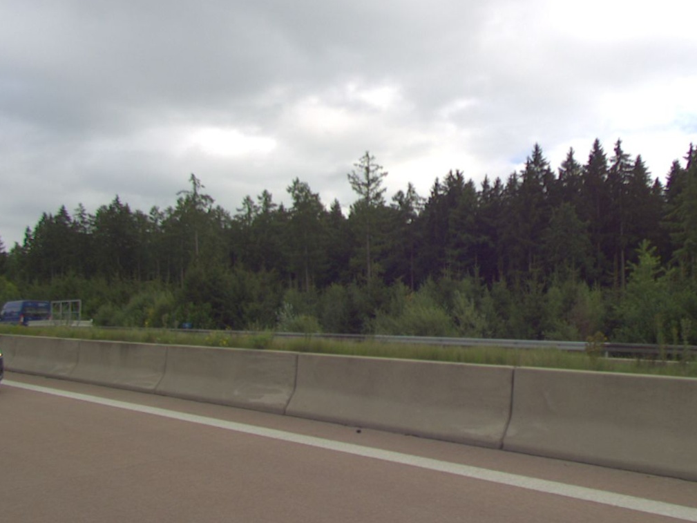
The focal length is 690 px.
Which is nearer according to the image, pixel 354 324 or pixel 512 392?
pixel 512 392

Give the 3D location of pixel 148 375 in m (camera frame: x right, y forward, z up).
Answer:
(-3.46, 12.32, -1.94)

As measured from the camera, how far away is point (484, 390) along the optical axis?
7.05m

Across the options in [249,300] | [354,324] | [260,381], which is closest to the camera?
[260,381]

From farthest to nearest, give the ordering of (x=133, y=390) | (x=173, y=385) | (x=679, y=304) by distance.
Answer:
(x=679, y=304) → (x=133, y=390) → (x=173, y=385)

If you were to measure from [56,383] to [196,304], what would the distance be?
66.7 metres

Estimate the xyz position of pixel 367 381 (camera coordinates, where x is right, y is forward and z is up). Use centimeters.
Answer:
(25, 836, -142)

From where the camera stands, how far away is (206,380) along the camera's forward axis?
10.9 metres

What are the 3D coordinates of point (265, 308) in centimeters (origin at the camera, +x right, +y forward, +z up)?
(-903, 7787, -515)

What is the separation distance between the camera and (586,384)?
6.30m

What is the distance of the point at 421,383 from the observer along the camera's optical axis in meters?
7.74

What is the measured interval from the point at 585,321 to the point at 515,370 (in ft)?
142

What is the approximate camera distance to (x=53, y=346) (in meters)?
15.4

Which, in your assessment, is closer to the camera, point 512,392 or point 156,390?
point 512,392

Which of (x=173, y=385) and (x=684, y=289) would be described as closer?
(x=173, y=385)

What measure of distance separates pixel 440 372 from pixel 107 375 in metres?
7.97

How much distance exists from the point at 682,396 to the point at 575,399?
100 cm

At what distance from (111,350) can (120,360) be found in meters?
0.40

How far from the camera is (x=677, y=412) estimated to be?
18.5 ft

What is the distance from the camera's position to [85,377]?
13786 millimetres

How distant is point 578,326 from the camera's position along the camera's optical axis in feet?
146

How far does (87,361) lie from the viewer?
14059 mm

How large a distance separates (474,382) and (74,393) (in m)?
8.03
